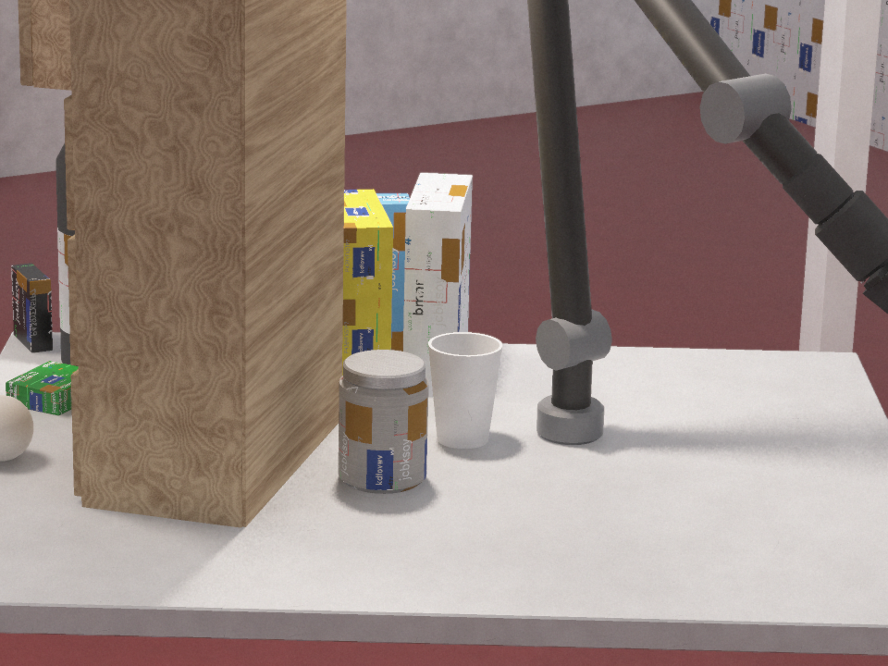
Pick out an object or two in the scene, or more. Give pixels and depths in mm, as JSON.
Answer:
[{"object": "box", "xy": [437, 262], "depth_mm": 2626}]

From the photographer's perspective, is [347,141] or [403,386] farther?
[347,141]

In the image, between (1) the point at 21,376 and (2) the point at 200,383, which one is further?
(1) the point at 21,376

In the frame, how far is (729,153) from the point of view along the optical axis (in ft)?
20.851

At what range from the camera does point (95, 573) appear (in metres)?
2.213

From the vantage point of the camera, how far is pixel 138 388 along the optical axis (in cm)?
230.5

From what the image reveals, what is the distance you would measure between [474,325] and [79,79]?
2771mm

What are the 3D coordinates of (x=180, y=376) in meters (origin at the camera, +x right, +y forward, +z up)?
(-0.246, 2.289, -0.040)

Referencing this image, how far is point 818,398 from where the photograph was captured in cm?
270.4

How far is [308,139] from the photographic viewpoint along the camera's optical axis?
2.385 meters

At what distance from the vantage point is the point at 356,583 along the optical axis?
2.208m

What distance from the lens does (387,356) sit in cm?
242.4

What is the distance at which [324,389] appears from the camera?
2.528 m

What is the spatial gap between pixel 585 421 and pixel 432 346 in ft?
0.580

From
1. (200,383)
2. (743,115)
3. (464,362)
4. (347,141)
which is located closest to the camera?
(743,115)

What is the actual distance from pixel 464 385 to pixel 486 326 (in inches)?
96.44

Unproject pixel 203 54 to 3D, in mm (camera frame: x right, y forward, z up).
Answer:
(-215, 2185, 249)

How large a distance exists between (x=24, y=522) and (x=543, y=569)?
49.7 cm
